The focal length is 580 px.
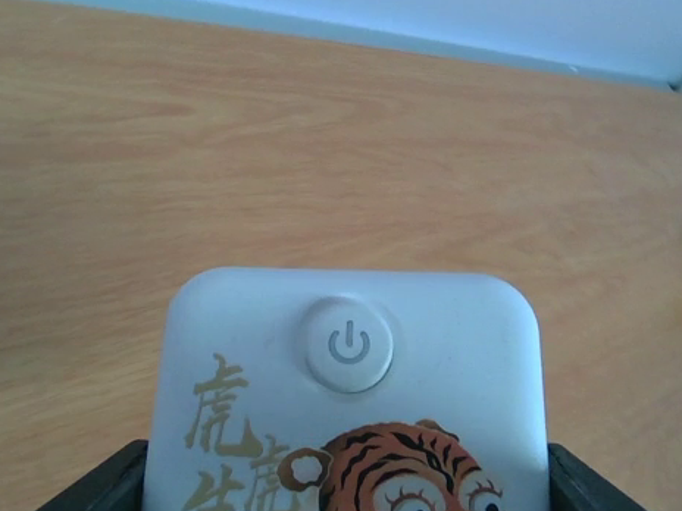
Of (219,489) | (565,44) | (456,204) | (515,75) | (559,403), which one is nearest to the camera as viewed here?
(219,489)

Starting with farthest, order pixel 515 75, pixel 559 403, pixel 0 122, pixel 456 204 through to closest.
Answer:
pixel 515 75 > pixel 456 204 > pixel 559 403 > pixel 0 122

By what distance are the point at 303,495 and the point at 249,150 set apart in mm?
264

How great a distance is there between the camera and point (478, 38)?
1.794 feet

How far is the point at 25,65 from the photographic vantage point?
0.270m

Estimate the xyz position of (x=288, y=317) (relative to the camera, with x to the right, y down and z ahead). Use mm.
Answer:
(-8, 9, 84)

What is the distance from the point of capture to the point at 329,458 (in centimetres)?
7.7

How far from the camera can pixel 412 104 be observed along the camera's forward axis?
426 mm

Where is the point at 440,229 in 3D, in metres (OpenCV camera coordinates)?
(0.064, -0.017, 0.373)

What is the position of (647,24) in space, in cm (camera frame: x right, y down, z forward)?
(34.5, -26.1, 65.0)

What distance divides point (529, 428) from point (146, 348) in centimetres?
18.9

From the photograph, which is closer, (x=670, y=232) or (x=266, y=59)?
(x=266, y=59)

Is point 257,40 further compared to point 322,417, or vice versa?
point 257,40

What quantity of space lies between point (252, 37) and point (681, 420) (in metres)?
0.402

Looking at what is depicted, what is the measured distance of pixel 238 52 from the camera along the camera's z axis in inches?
13.91

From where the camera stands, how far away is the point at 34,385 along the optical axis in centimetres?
20.6

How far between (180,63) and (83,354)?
0.583 feet

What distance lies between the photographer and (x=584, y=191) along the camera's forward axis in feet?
1.655

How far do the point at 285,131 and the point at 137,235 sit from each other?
0.121 m

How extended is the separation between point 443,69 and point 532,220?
0.480ft

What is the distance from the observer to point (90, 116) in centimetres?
27.5

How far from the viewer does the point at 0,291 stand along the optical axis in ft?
0.708
